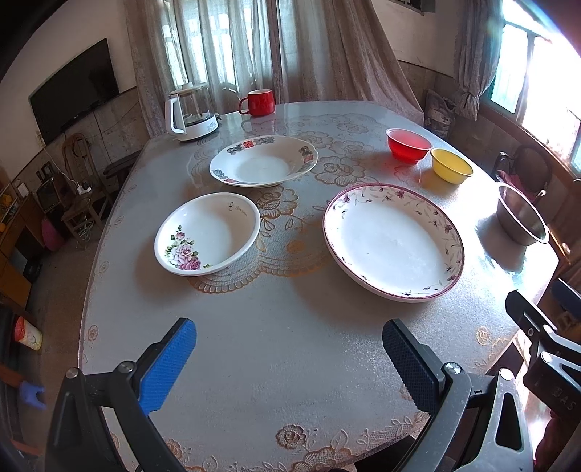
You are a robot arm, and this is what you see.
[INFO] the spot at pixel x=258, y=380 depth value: 7.5 inches
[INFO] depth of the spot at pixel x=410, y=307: 8.9 inches
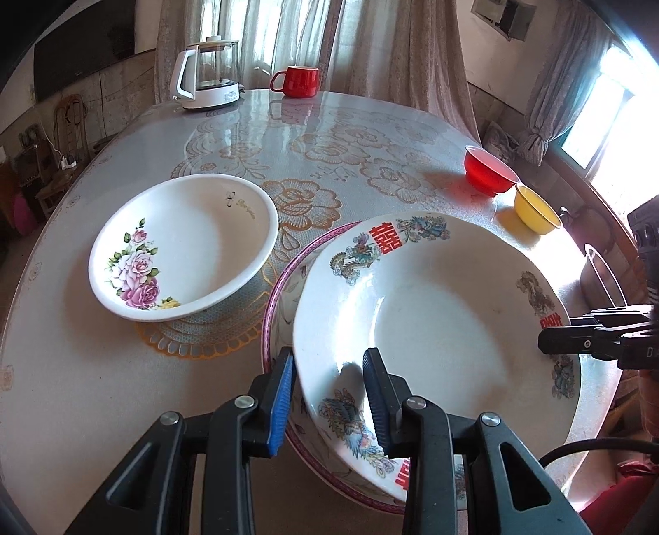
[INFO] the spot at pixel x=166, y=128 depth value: 13.1 inches
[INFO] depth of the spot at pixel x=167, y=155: 10.6 inches
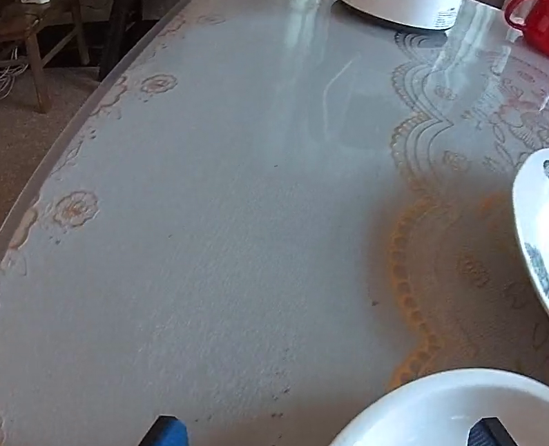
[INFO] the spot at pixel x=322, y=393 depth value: 6.3 inches
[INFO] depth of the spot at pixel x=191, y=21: 14.3 inches
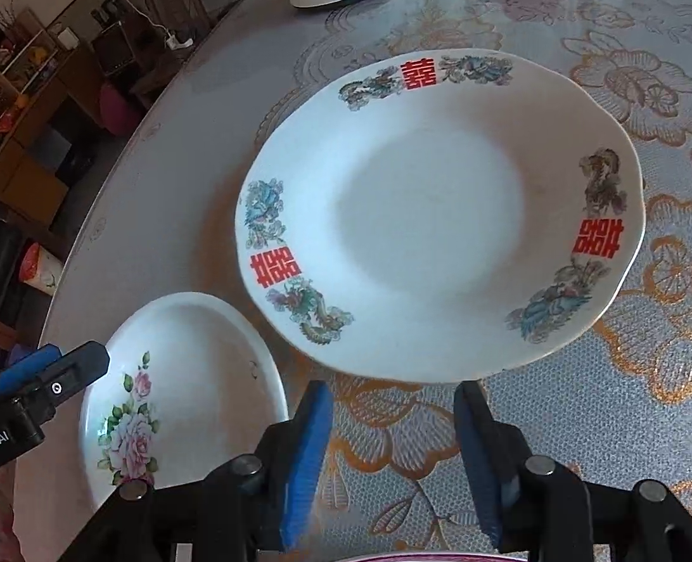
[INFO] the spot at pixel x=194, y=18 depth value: 62.9 inches
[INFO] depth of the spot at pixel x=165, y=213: 11.3 inches
